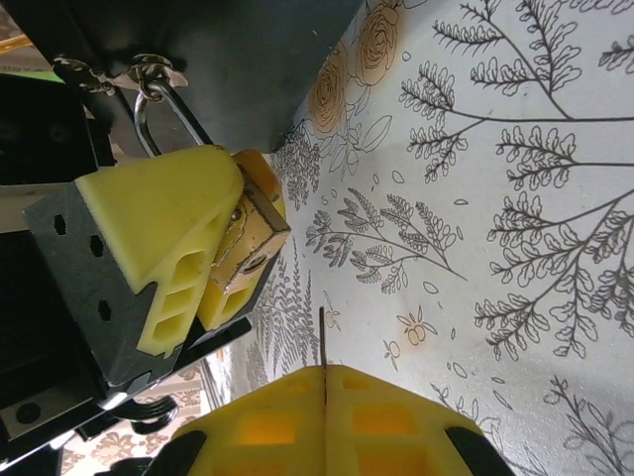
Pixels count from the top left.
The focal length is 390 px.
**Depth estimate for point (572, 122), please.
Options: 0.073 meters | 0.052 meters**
0.073 meters

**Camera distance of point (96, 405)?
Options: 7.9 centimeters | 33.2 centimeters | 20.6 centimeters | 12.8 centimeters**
12.8 centimeters

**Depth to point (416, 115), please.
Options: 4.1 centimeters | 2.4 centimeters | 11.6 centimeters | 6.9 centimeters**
11.6 centimeters

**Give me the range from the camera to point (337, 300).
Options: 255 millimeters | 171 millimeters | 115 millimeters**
171 millimeters

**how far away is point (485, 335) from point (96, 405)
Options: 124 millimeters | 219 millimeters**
124 millimeters

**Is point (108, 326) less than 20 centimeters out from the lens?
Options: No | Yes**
Yes

